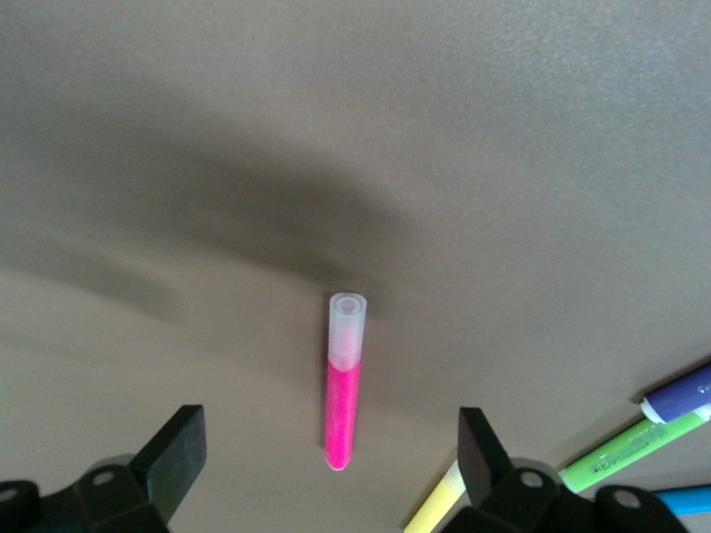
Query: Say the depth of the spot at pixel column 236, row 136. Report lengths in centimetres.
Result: 14.0
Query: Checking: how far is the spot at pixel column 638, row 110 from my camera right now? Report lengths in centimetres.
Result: 13.5
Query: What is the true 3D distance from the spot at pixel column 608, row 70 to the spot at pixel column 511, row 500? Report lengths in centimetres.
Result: 12.3
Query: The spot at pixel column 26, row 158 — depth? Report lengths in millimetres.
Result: 143
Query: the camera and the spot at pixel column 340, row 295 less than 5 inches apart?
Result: No
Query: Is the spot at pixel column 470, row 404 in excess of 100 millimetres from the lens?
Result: Yes
